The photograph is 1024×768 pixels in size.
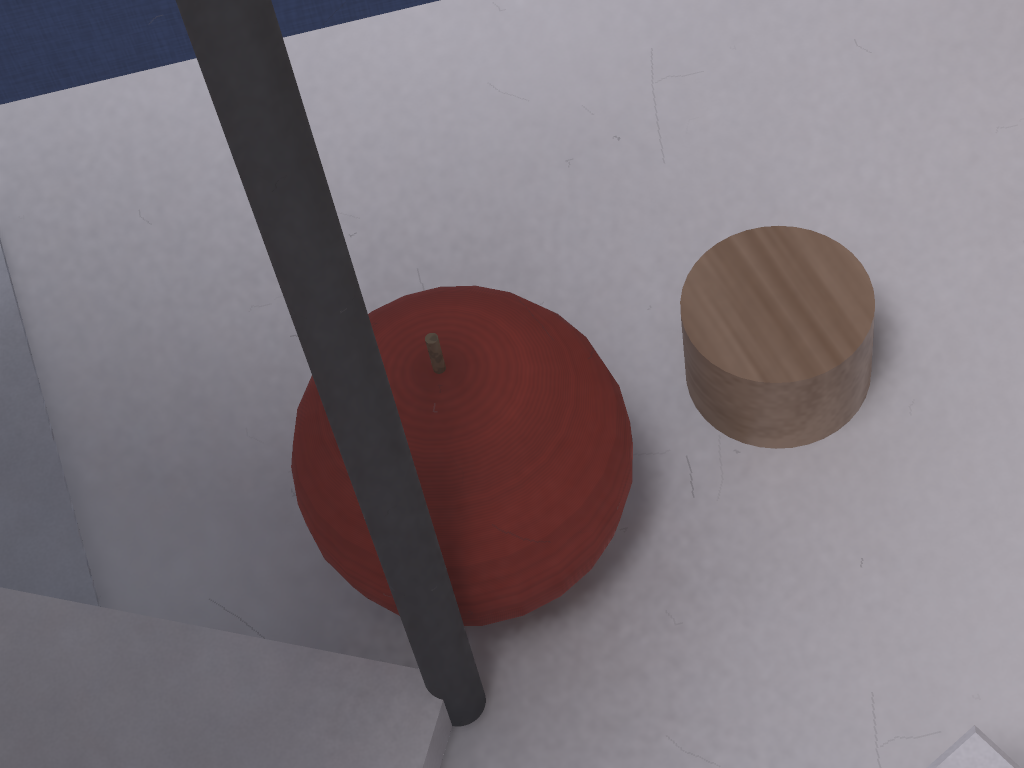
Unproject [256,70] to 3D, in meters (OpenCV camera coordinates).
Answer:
(-0.031, -0.038, 0.243)

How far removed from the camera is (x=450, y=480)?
14.65 inches

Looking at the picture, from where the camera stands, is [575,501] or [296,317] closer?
[296,317]

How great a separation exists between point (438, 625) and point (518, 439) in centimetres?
3.8

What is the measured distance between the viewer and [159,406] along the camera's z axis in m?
0.46

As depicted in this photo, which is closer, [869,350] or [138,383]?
[869,350]

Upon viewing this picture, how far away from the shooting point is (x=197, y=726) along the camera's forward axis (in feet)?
1.31

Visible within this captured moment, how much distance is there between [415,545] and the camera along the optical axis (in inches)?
13.53

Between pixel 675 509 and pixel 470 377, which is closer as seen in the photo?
pixel 470 377

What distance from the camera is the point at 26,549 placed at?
1.447 feet

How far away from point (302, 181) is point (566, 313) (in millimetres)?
204

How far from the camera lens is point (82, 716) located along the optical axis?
1.320ft

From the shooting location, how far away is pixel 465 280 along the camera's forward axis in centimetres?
47.1

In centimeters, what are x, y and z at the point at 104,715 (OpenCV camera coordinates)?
(-8.2, 6.7, 40.2)

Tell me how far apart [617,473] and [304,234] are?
5.34 inches

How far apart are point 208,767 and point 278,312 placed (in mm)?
122

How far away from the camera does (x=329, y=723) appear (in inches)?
15.56
